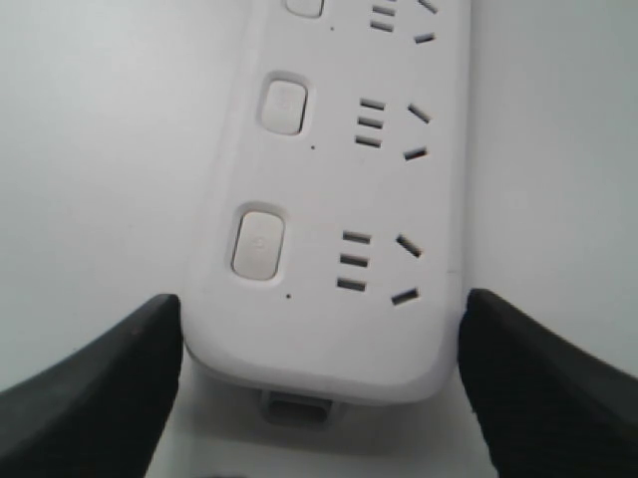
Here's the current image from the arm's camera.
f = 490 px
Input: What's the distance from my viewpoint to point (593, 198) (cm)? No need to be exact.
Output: 18cm
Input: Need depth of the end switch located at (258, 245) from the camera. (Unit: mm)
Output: 123mm
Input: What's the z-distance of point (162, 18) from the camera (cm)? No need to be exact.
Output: 18cm
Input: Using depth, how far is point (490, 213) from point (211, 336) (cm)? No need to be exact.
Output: 11cm
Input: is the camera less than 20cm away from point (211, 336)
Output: yes
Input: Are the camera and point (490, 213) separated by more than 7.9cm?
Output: yes
